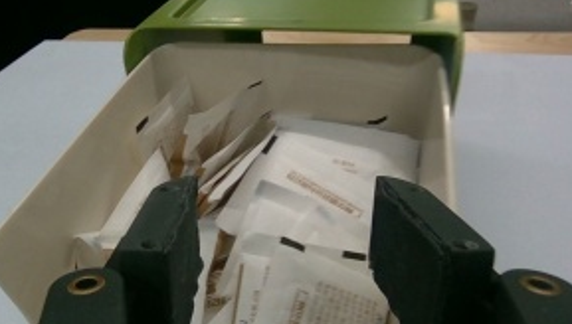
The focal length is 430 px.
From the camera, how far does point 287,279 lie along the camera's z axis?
0.15 meters

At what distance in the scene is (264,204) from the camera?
0.17m

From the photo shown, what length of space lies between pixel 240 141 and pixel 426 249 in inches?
5.34

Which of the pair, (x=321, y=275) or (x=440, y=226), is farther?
(x=321, y=275)

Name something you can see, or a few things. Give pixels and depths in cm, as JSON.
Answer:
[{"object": "drawer", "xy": [80, 184], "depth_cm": 16.1}]

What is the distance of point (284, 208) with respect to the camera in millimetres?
173

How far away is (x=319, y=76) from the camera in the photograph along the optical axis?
20.2 cm

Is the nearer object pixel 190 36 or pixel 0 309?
pixel 190 36

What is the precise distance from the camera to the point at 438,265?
71 millimetres

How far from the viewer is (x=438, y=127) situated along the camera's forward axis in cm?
15.7

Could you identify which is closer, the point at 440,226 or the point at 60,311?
the point at 60,311

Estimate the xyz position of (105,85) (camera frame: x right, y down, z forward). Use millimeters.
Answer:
(-181, -77, 423)

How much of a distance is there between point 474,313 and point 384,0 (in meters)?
0.16

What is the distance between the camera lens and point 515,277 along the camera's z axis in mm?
69

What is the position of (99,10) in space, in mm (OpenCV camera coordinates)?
(-569, -464, 1293)

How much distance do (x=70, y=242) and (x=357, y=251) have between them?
0.365ft

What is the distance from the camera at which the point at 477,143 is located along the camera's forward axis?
31.5 centimetres

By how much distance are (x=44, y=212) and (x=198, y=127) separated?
71 mm
